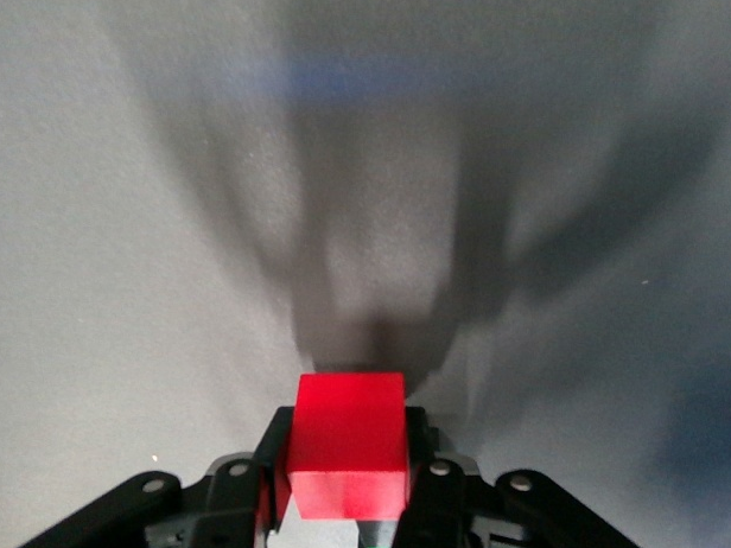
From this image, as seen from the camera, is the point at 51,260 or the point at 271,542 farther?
the point at 271,542

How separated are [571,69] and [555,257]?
0.05 metres

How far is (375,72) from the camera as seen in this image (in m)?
0.10

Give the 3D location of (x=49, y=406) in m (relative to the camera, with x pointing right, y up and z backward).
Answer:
(-0.128, -0.053, -0.185)

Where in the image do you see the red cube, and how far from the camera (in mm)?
(350,443), 134 mm

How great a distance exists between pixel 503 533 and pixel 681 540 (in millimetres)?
230

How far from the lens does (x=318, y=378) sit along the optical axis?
0.15 meters

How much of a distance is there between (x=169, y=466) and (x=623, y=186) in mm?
216

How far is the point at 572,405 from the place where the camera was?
179mm

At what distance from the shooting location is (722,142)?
0.11 meters

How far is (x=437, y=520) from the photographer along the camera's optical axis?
0.09 metres

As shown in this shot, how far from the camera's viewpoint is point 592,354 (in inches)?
6.34

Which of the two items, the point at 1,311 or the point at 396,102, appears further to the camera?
the point at 1,311

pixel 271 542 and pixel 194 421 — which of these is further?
pixel 271 542

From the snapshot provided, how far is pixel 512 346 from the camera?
0.16 meters

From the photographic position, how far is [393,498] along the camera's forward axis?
0.445 ft

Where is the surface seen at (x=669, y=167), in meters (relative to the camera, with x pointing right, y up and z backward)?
(0.079, 0.028, -0.117)
